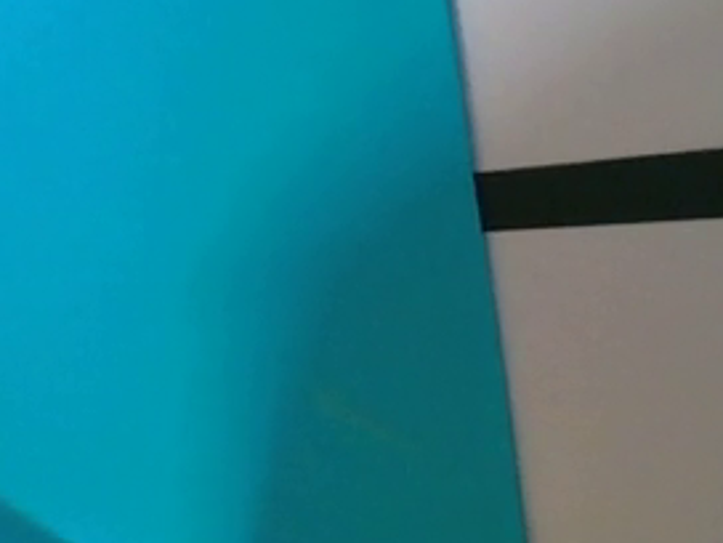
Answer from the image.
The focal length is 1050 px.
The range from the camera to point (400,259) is 76 millimetres.
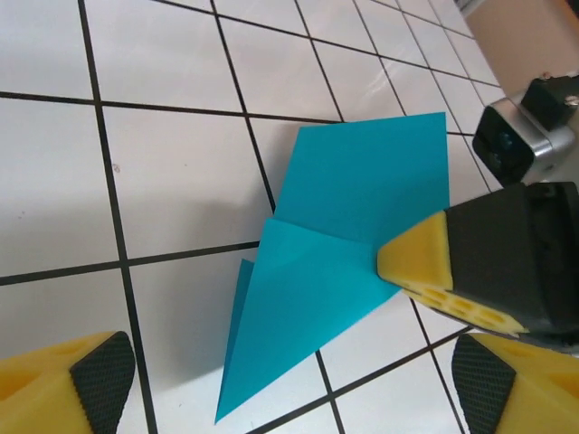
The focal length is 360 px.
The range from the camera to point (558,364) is 72 millimetres.
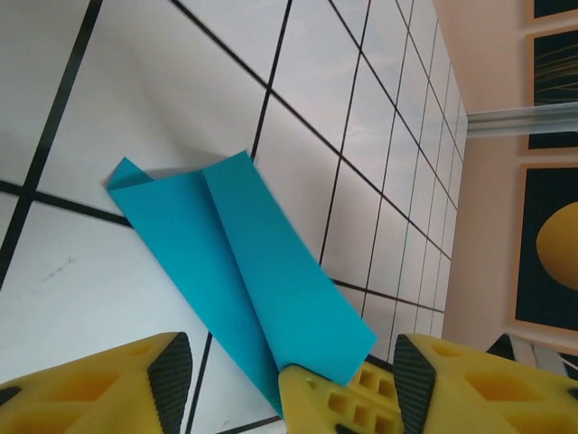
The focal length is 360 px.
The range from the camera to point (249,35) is 198 millimetres.
